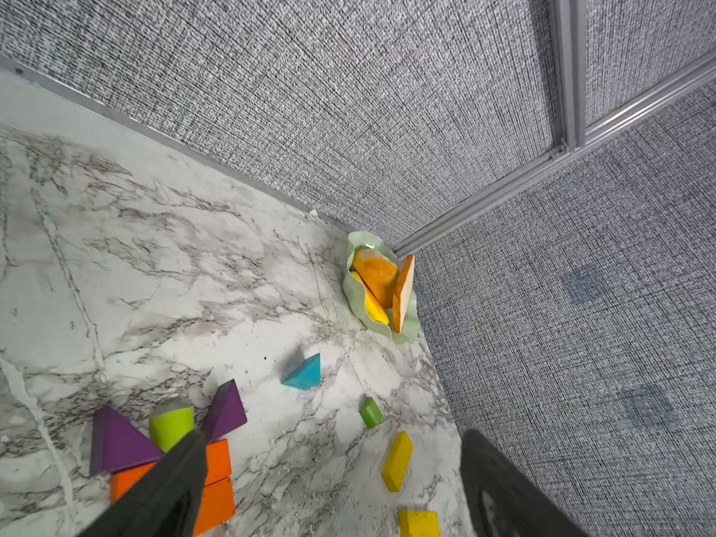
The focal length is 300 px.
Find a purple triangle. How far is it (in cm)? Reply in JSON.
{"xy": [224, 418], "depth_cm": 26.9}
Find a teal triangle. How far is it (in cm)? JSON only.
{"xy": [305, 377], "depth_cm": 36.4}
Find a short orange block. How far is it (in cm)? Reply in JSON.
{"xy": [123, 483], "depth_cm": 6.9}
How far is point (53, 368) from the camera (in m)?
0.217
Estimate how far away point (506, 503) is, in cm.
6.8
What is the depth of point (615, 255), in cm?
59.0
